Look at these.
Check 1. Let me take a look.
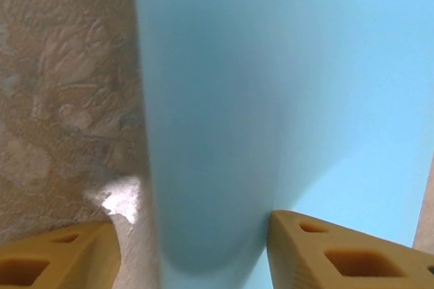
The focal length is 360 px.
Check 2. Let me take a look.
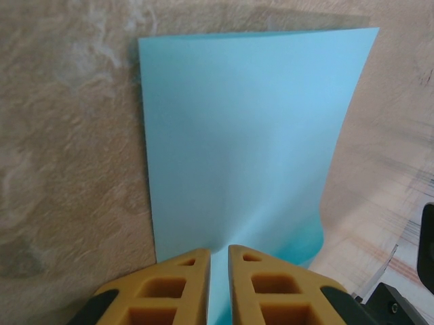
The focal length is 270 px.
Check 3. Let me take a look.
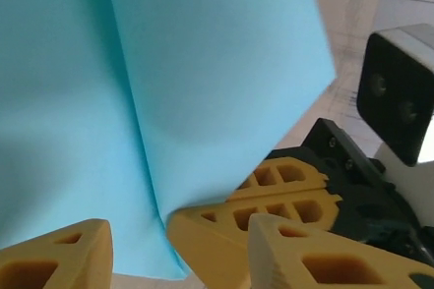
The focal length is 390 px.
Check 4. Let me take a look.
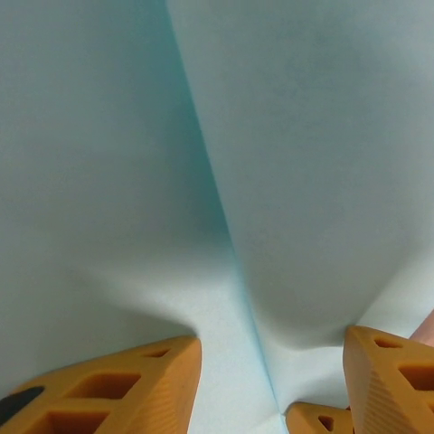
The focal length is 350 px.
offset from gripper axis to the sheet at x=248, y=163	Left: 0.4 centimetres; up: 4.9 centimetres
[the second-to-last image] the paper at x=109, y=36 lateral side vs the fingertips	Left
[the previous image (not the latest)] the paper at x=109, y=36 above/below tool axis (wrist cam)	Up: 3.9 centimetres
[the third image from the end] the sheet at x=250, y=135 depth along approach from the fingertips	0.6 centimetres
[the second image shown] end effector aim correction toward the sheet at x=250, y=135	Right: 1.0 centimetres; up: 4.3 centimetres
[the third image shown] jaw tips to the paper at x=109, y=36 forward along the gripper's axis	3.3 centimetres
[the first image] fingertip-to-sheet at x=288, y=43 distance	5.3 centimetres
